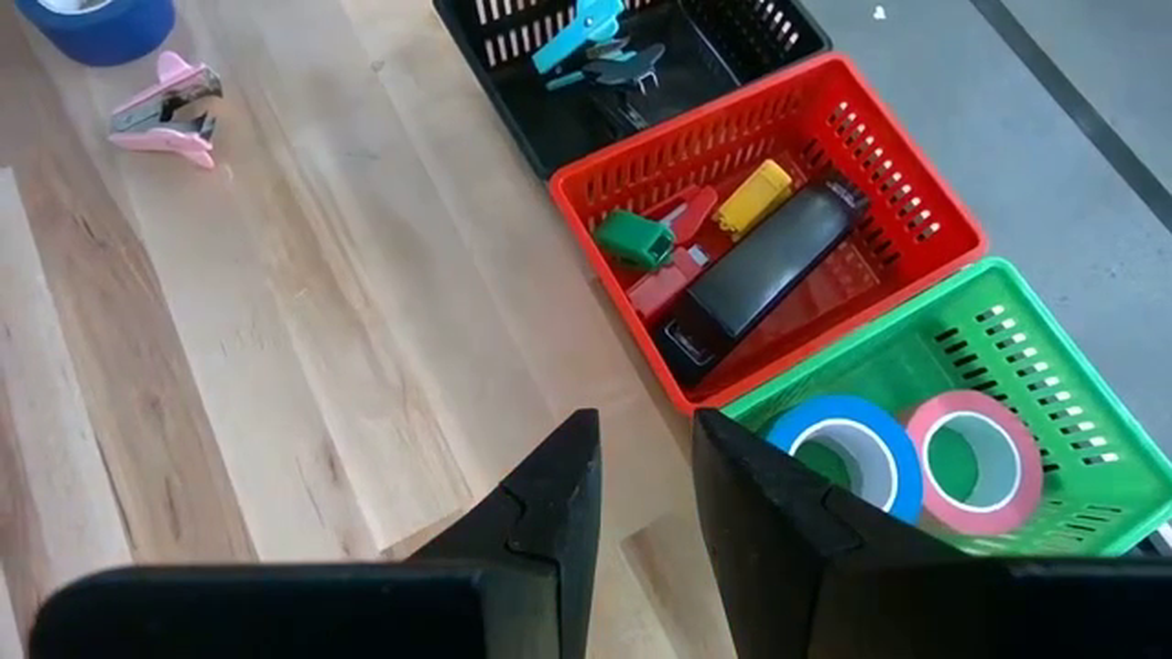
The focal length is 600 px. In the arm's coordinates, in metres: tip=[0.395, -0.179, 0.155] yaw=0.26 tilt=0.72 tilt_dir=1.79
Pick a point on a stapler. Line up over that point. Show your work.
Stapler: pixel (766, 271)
Spot straight below the gripper: (610, 502)
Offset right in the image ≈ 0.059 m
Offset up in the image ≈ 0.084 m
Image right, in the arm's axes = (cos(yaw), sin(yaw)) = (cos(0.26), sin(0.26)) = (0.966, 0.257)
Image up, in the arm's axes = (-sin(yaw), cos(yaw)) = (-0.257, 0.966)
Move = offset right · image right + offset up · image up = 0.059 · (0.966, 0.257) + 0.084 · (-0.257, 0.966) = (0.035, 0.096) m
Target = tip + move = (0.395, -0.179) + (0.035, 0.096) = (0.430, -0.083) m
Distance to move = √(0.035² + 0.096²) = 0.102 m
Lined up before the move (within 0.02 m)? 0.102 ≥ 0.02, so no
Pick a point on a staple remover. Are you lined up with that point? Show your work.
Staple remover: pixel (590, 37)
Spot straight below the gripper: (610, 502)
Offset right in the image ≈ -0.010 m
Offset up in the image ≈ 0.213 m
Image right, in the arm's axes = (cos(yaw), sin(yaw)) = (cos(0.26), sin(0.26)) = (0.966, 0.257)
Image up, in the arm's axes = (-sin(yaw), cos(yaw)) = (-0.257, 0.966)
Move = offset right · image right + offset up · image up = -0.010 · (0.966, 0.257) + 0.213 · (-0.257, 0.966) = (-0.064, 0.203) m
Target = tip + move = (0.395, -0.179) + (-0.064, 0.203) = (0.331, 0.024) m
Distance to move = √((-0.064)² + 0.203²) = 0.213 m
Lined up (within 0.02 m)? 0.213 ≥ 0.02, so no
